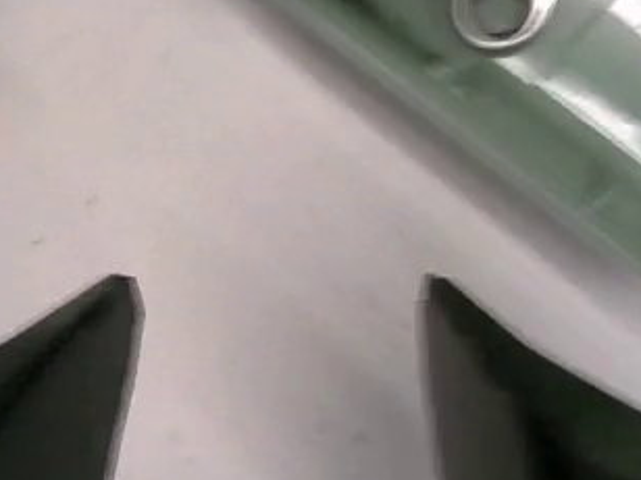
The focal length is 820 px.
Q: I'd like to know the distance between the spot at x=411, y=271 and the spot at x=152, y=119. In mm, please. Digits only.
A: 128
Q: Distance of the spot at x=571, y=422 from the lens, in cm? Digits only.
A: 8.3
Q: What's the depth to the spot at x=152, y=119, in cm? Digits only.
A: 35.0
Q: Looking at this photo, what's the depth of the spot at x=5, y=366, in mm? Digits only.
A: 98
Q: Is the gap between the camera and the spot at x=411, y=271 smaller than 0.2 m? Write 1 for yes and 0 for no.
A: 0
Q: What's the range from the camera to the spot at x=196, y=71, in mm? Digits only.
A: 342
